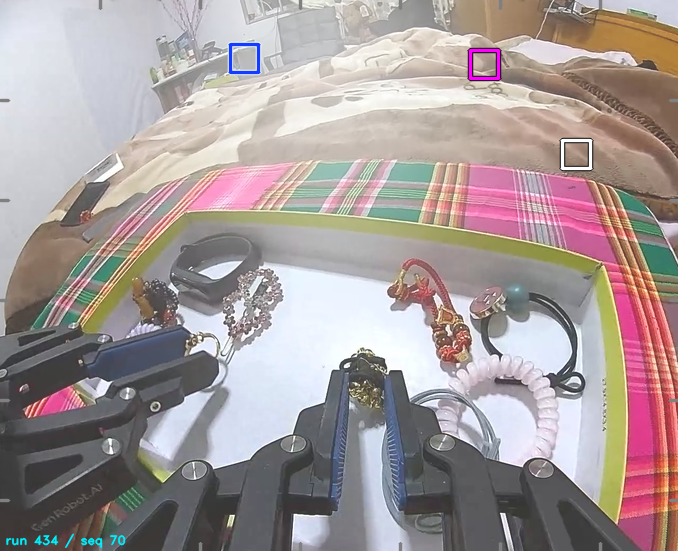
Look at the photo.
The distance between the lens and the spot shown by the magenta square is 85cm.
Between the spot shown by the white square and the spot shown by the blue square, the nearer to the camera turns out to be the spot shown by the white square.
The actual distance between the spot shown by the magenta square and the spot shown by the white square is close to 76cm.
